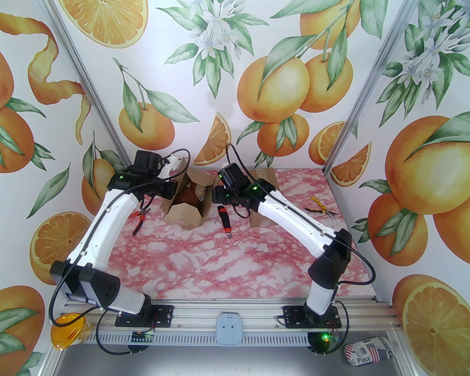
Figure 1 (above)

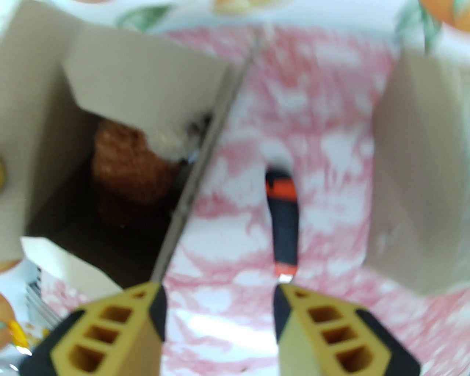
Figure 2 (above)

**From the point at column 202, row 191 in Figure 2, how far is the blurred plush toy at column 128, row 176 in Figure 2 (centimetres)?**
15.2 cm.

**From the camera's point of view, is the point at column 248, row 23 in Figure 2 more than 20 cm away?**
Yes.

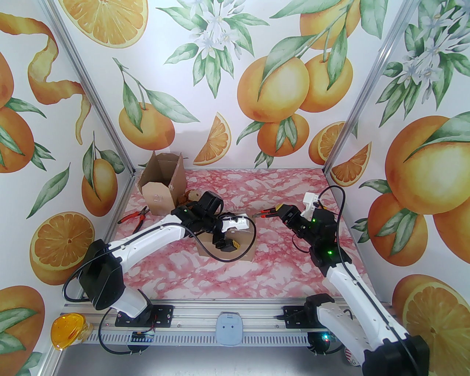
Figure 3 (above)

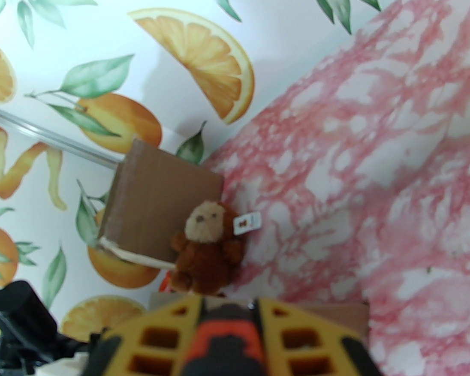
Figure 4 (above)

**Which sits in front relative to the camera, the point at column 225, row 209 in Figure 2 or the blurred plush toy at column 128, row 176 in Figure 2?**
The blurred plush toy at column 128, row 176 in Figure 2.

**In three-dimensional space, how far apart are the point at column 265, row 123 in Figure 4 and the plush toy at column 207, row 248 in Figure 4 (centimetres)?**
28.4 cm.

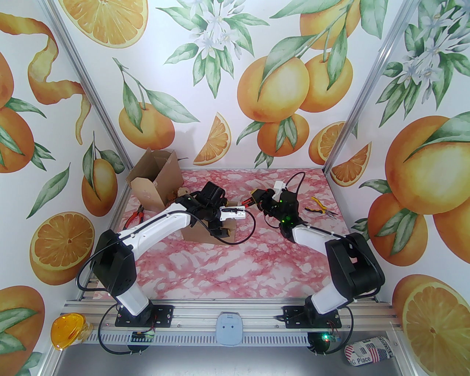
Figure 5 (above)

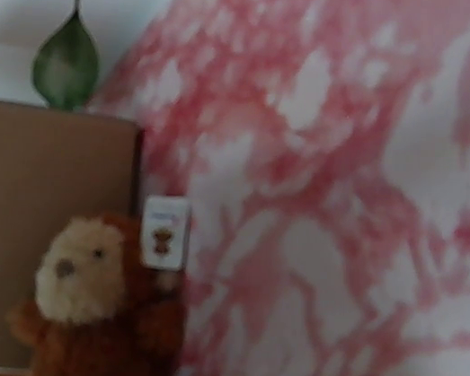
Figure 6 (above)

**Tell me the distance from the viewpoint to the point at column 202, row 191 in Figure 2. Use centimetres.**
36.2 cm.

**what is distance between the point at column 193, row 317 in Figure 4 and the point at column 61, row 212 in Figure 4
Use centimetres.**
86.4 cm.

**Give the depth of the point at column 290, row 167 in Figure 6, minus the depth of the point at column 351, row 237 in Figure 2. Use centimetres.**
6.6 cm.

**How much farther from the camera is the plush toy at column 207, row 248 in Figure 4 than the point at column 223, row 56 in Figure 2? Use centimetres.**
8.4 cm.

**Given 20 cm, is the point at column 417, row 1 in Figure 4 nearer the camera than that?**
No.

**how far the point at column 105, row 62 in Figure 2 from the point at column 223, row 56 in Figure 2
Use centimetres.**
30.4 cm.

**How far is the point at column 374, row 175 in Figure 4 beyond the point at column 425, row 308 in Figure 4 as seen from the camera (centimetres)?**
11.2 cm.

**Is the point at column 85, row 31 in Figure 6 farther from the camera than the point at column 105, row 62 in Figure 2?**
Yes.

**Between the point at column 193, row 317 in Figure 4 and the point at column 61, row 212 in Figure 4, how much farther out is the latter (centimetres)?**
68.4 cm.

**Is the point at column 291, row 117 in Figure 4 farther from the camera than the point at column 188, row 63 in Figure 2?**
Yes.

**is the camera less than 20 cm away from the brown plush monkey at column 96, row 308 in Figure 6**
No.

